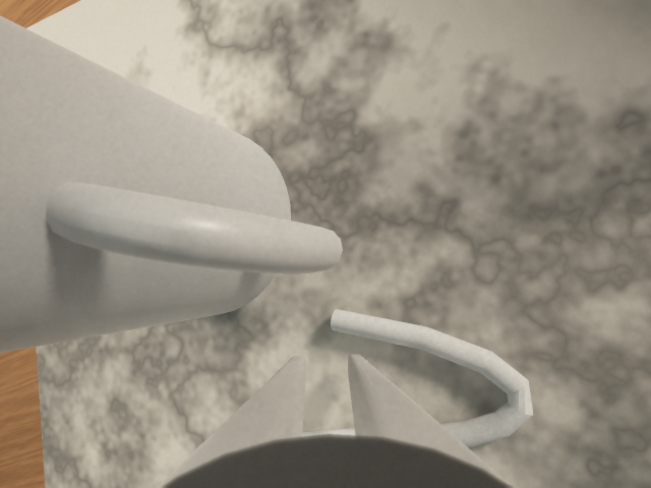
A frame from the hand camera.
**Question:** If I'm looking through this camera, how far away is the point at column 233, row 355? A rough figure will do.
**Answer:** 16 cm

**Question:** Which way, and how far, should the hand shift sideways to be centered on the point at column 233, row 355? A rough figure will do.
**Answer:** 3 cm left

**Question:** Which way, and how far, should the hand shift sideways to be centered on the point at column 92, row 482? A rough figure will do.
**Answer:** 10 cm left

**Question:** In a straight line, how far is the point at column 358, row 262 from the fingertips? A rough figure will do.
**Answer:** 3 cm

